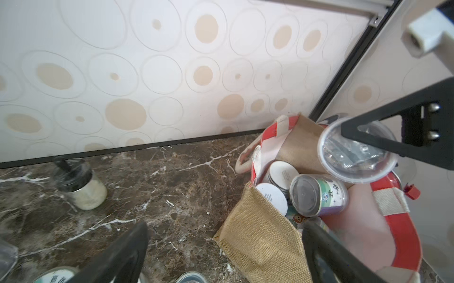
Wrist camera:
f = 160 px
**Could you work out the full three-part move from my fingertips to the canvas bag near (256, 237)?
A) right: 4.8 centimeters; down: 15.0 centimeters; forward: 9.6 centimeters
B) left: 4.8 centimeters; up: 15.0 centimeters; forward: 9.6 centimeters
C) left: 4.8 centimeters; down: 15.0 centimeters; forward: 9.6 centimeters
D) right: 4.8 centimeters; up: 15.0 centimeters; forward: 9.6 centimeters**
A

